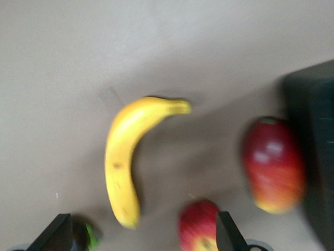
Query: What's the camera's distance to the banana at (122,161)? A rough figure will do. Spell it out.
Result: twenty-nine centimetres
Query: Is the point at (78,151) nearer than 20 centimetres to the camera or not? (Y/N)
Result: N
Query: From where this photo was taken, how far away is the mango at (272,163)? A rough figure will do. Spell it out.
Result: twenty-seven centimetres
